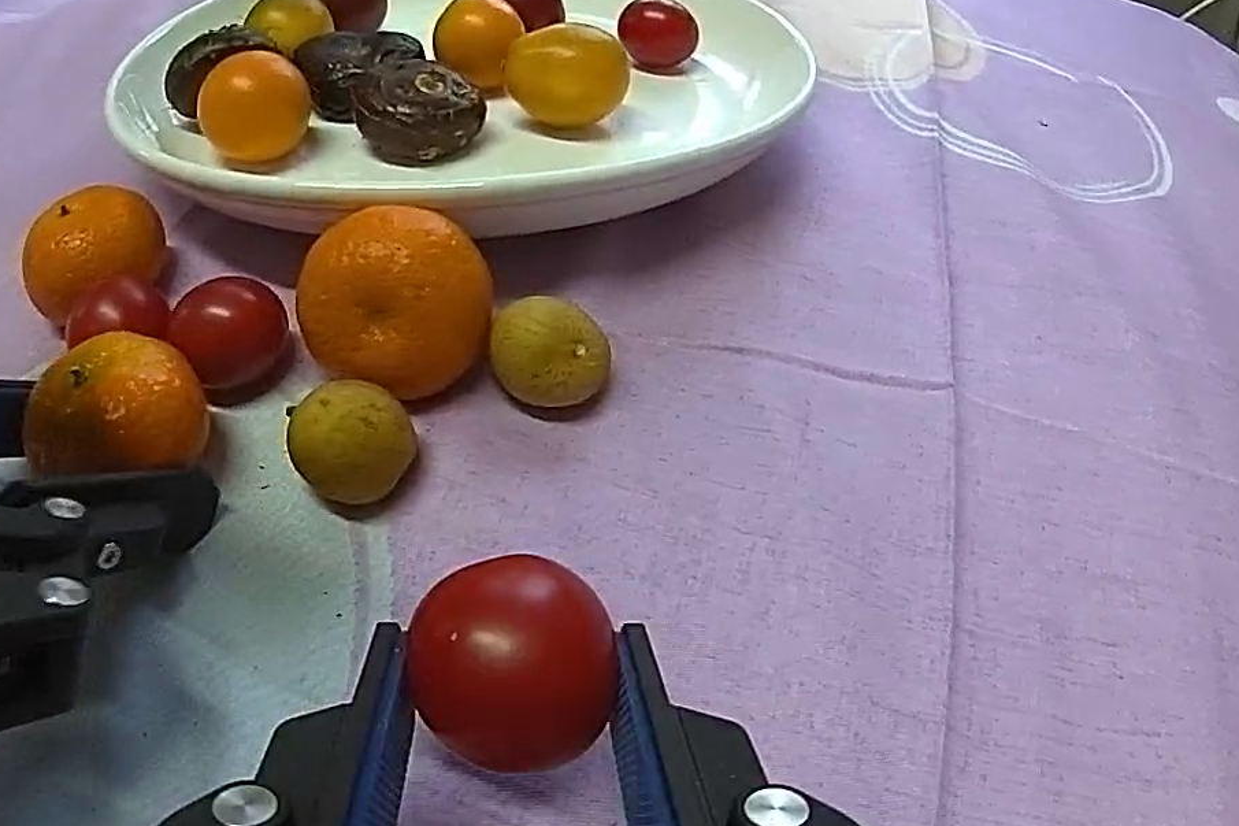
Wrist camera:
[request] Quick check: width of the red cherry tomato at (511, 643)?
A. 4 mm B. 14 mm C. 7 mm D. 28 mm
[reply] D
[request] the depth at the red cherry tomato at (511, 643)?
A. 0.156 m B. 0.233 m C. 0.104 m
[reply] C
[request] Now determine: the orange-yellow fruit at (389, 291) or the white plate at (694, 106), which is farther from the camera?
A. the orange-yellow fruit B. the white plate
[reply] B
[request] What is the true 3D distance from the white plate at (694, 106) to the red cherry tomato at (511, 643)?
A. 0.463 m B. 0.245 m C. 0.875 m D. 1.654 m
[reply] B
